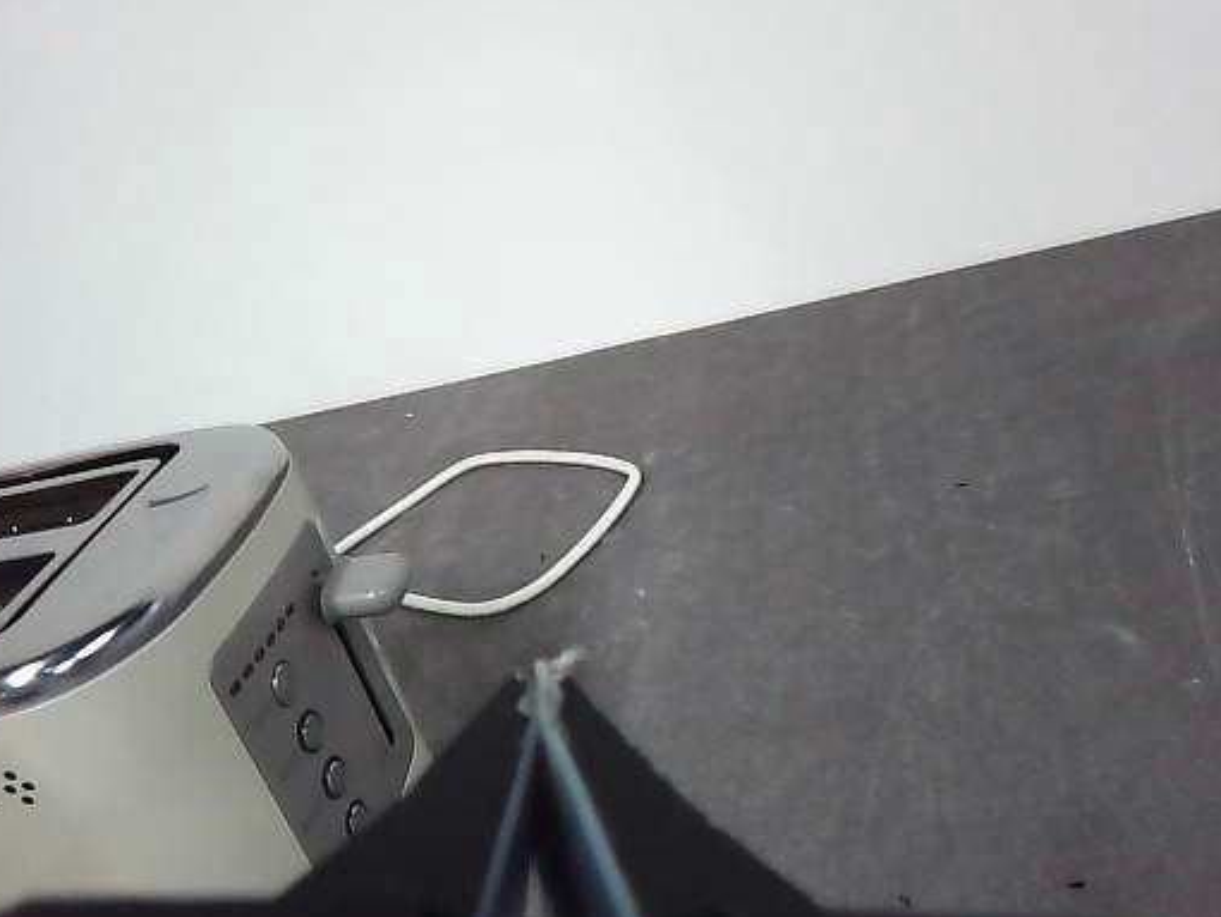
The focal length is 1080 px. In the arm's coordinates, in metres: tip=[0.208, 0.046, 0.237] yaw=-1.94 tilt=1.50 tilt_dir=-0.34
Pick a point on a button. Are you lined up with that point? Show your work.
Button: pixel (283, 683)
Going straight down, the gripper lands: below the image
Offset right in the image ~ -0.117 m
Offset up in the image ~ 0.172 m
Image right, in the arm's axes = (cos(yaw), sin(yaw)) = (cos(-1.94), sin(-1.94)) = (-0.361, -0.933)
Image up, in the arm's axes = (-sin(yaw), cos(yaw)) = (0.933, -0.361)
Move = offset right * image right + offset up * image up = -0.117 * (-0.361, -0.933) + 0.172 * (0.933, -0.361) = (0.203, 0.047) m
New position = tip + move = (0.208, 0.046) + (0.203, 0.047) = (0.411, 0.093) m
Length of the move = sqrt(0.203**2 + 0.047**2) = 0.208 m
Lined up (within 0.02 m)? 0.208 >= 0.02, so no
